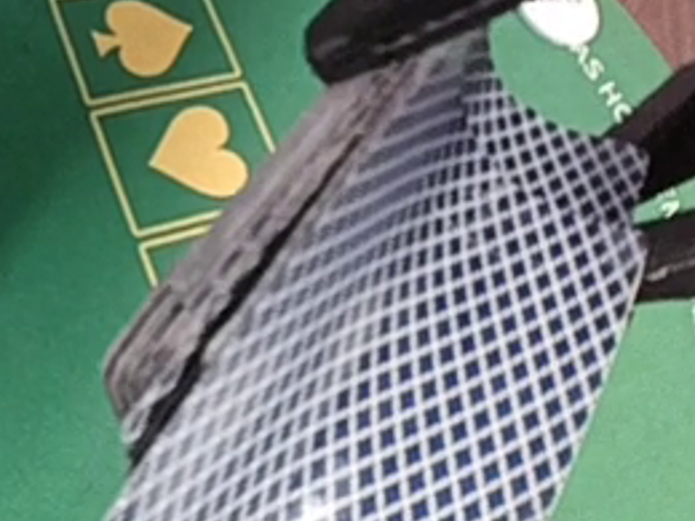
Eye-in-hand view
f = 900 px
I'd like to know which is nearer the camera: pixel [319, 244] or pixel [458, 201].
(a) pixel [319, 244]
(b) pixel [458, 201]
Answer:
a
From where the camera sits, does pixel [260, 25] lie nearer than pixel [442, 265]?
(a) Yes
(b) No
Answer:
b
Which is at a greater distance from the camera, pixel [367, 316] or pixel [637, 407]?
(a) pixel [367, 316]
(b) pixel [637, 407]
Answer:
b
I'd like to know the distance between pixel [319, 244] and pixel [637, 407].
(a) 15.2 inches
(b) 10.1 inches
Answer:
b
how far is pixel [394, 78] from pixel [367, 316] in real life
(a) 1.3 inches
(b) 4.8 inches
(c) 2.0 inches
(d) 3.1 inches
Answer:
a
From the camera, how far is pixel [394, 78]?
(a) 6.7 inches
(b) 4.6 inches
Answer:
b
